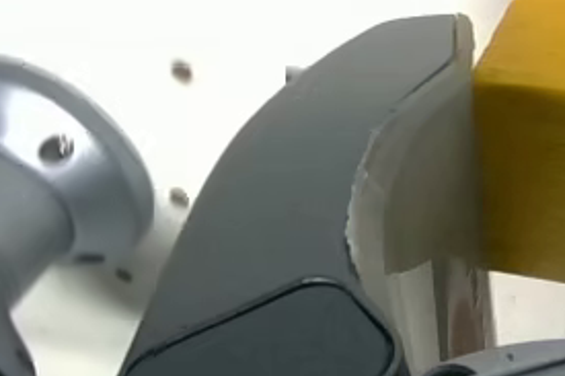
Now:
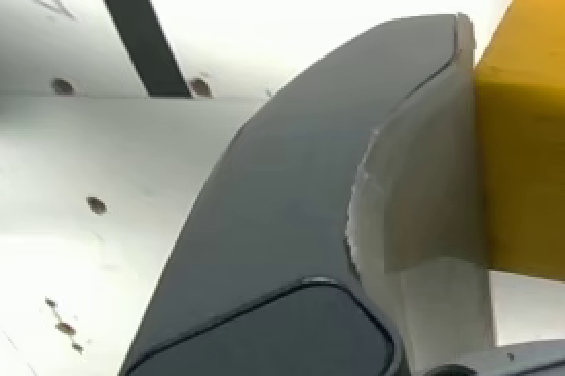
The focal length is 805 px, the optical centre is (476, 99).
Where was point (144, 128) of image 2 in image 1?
hidden
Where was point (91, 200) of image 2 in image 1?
hidden
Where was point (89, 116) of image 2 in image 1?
hidden
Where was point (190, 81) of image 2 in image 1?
hidden
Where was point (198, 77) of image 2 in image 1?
hidden
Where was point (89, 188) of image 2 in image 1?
hidden
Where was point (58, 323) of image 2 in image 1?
out of view
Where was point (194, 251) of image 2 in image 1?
on the gripper
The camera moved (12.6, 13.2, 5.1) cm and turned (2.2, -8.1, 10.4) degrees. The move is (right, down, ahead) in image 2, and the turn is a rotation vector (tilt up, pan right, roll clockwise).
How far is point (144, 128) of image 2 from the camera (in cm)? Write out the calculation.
Match in image 1: hidden, so can't triangulate
Depth ≈ 32.5 cm
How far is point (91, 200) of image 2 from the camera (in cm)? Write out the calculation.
Match in image 1: hidden, so can't triangulate
Depth ≈ 36.2 cm
